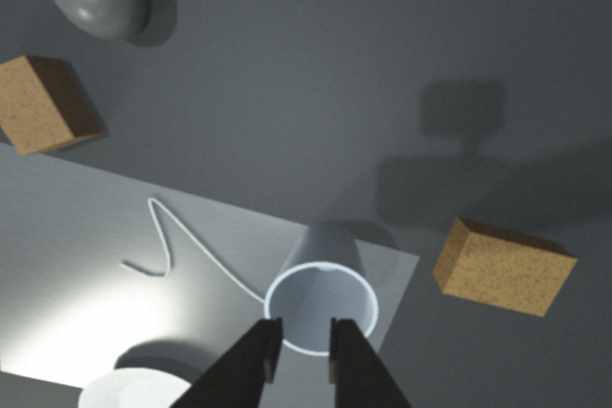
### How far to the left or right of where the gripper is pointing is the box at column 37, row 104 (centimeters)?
Left 22.1 cm

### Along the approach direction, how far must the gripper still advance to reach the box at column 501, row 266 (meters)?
0.175 m

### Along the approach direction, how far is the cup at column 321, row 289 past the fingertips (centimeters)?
17.9 cm

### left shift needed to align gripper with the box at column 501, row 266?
No

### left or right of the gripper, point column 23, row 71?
Left

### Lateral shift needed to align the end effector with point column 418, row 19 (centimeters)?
Right 6.9 cm

